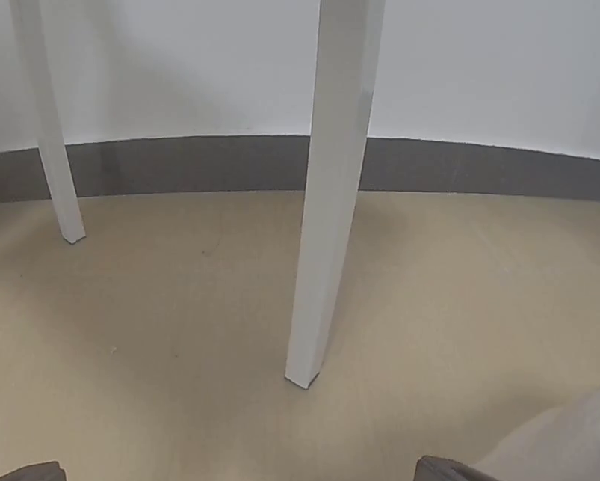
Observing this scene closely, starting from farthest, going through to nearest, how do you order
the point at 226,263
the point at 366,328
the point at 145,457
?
the point at 226,263 → the point at 366,328 → the point at 145,457

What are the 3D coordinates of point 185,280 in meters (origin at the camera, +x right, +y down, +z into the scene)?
(-0.132, 0.046, 0.432)

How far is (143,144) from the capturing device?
53.0cm

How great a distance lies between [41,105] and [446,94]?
1.784ft

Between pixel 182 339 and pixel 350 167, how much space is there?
0.251 metres

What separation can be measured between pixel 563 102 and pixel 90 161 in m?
0.774

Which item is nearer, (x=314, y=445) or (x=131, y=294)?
(x=314, y=445)

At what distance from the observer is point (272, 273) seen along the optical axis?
45.8 centimetres

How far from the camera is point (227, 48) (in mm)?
475

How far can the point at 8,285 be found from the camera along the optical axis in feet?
1.283

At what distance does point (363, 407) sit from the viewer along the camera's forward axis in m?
0.327

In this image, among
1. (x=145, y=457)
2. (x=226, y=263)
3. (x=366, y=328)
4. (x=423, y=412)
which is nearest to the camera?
(x=145, y=457)

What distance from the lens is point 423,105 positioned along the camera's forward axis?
0.565m

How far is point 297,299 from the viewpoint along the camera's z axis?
0.910 feet

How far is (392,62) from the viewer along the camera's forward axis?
20.48 inches

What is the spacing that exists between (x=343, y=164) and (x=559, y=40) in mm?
564

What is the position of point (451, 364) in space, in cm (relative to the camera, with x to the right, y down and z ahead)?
(15.9, 12.4, 37.8)

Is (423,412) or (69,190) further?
(69,190)

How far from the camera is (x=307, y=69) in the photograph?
0.510 metres

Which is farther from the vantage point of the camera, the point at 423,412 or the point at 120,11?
the point at 120,11

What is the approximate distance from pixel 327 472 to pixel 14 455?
26.4cm

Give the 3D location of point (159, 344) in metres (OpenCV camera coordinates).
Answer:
(-0.139, 0.103, 0.357)

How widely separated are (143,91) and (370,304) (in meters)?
0.405
